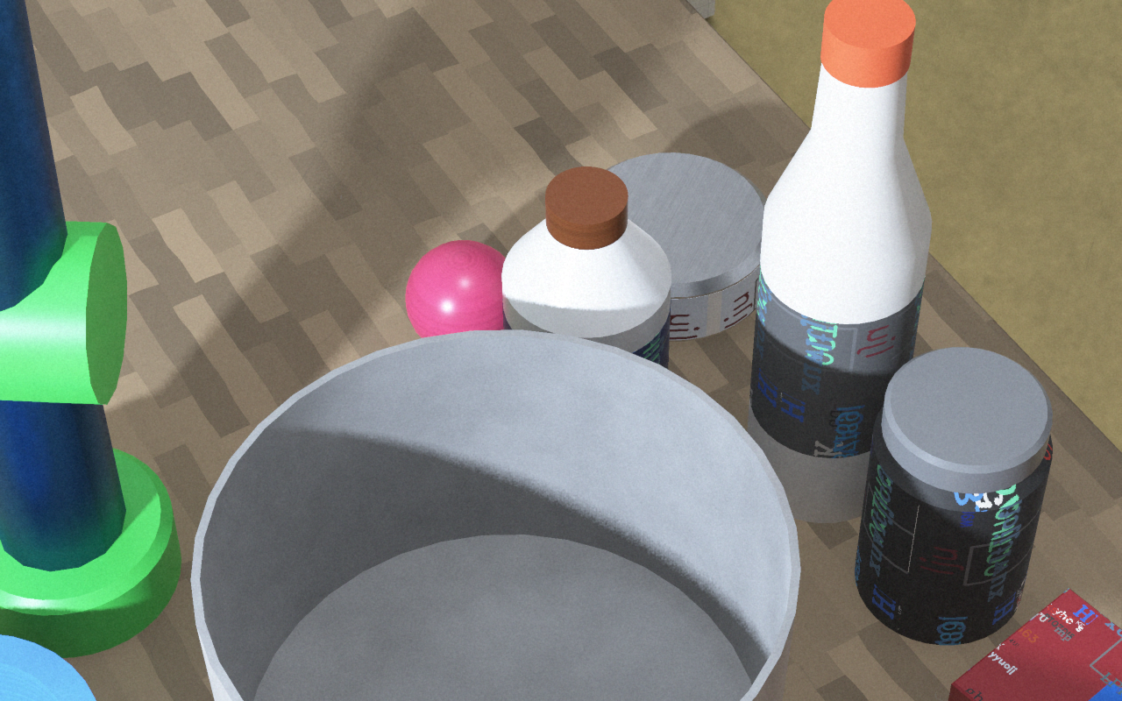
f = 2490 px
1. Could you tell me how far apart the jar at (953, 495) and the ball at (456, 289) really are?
About 23.4 centimeters
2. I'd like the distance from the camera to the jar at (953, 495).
About 86.7 centimeters
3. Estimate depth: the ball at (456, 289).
About 99.8 centimeters
